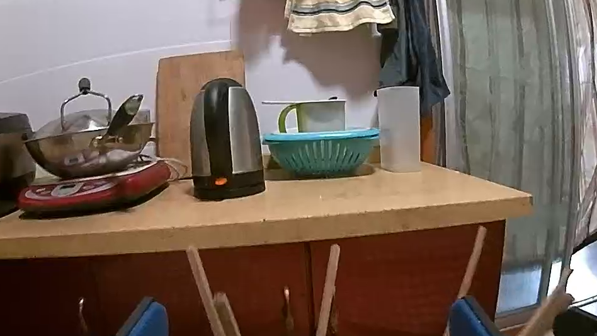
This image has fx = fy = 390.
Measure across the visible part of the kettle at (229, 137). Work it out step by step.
Physical size ≈ 13.8 cm
Edge pixels: (190, 141), (259, 135)
Apparent size = √((259 − 190)² + (141 − 135)²) = 69 px
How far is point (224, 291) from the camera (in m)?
0.598
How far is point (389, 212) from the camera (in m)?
0.588
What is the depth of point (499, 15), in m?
1.382
